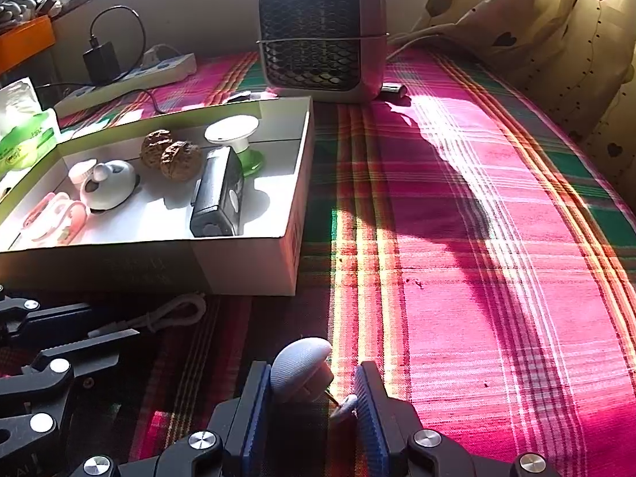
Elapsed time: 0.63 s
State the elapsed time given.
The elapsed time is 0.63 s.

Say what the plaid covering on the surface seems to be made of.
It seems to be made of woven fabric.

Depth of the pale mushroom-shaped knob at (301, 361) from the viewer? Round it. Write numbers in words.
eleven centimetres

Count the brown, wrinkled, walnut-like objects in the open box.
Two.

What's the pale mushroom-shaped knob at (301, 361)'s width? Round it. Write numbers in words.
two centimetres

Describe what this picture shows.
A dark gripper holds a pale, rounded object over a colorful plaid cloth, with an open box of small items and a heater-like appliance behind it.

